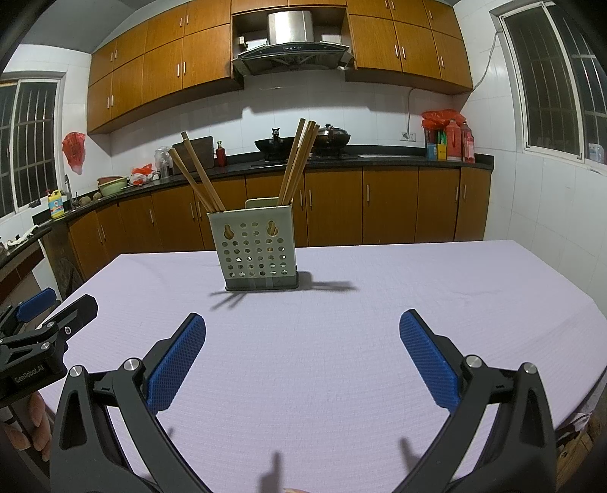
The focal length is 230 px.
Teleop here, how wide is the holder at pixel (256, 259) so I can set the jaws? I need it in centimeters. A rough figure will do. 13 centimeters
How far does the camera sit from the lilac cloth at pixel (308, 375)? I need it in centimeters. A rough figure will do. 23 centimeters
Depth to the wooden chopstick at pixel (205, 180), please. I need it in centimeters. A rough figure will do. 32 centimeters
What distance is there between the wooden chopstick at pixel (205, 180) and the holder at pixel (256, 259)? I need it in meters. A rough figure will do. 0.15 meters
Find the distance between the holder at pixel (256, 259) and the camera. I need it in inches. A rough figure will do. 15 inches
